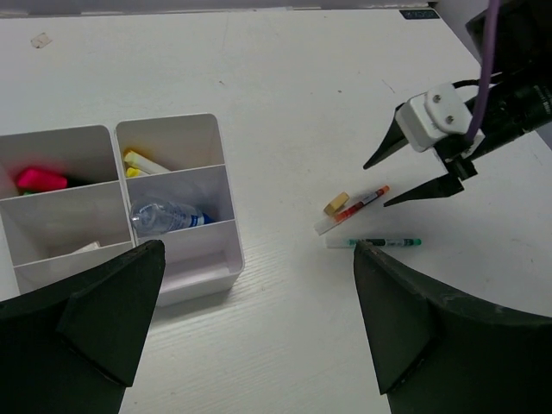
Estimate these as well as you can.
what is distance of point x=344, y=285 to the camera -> 42.7 cm
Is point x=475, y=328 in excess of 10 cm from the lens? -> No
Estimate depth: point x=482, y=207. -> 54.3 cm
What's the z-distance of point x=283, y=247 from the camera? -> 43.3 cm
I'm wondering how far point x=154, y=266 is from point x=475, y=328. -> 11.5 cm
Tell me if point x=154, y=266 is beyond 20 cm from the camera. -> No
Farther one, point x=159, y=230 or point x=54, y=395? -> Point x=159, y=230
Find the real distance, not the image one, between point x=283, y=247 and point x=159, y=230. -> 17.5 cm
